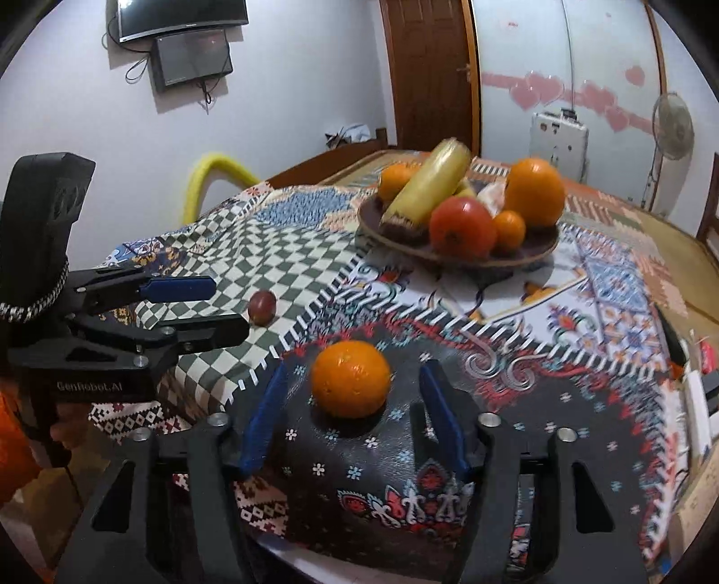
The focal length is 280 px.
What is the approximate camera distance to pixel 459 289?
18.8 cm

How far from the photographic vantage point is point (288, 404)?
13.6 centimetres

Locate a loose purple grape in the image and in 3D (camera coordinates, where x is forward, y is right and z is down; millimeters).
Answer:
(262,307), at (184, -61, 6)

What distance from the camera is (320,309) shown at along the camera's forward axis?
0.625 ft

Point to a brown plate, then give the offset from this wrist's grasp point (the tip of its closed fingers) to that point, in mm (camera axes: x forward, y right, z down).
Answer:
(535,256), offset (37, 131, -66)

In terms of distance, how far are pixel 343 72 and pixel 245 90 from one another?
1028mm

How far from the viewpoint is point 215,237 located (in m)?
0.32

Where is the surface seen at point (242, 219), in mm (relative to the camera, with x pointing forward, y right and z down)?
(334, -141, -102)

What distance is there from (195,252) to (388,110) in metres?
2.86

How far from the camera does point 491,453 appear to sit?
0.06 meters

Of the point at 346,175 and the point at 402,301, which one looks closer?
the point at 402,301

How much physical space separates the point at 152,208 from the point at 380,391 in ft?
4.29

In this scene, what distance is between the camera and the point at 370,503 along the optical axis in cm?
9.4

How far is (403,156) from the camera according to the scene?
3.908 ft

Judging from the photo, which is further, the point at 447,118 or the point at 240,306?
the point at 447,118

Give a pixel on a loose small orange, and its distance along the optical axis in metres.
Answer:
(351,378), 0.111 metres

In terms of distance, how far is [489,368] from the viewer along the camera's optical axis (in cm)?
13.6

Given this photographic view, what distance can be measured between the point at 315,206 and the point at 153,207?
1.07 metres

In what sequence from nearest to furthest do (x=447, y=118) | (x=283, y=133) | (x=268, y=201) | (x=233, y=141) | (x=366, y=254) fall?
1. (x=366, y=254)
2. (x=268, y=201)
3. (x=233, y=141)
4. (x=283, y=133)
5. (x=447, y=118)

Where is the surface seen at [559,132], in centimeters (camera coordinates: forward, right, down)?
(103.3, 119.5, -94.5)
